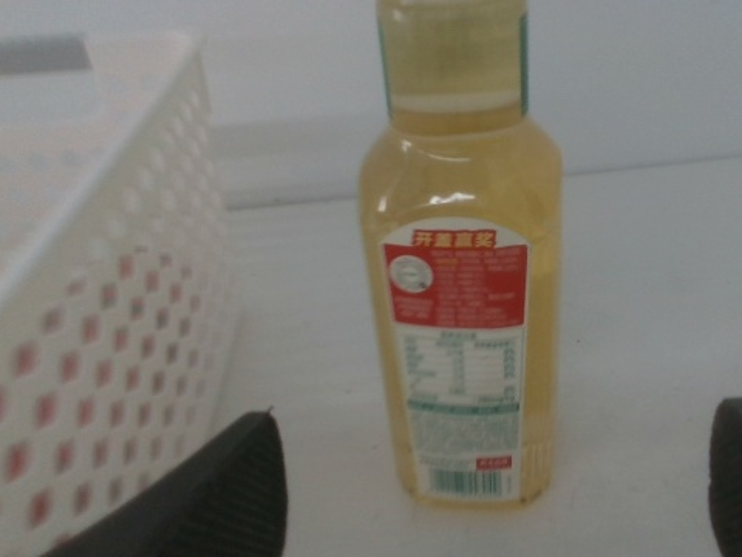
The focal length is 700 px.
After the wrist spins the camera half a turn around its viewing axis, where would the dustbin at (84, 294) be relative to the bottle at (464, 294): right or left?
right
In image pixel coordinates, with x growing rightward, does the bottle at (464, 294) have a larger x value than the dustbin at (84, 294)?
yes
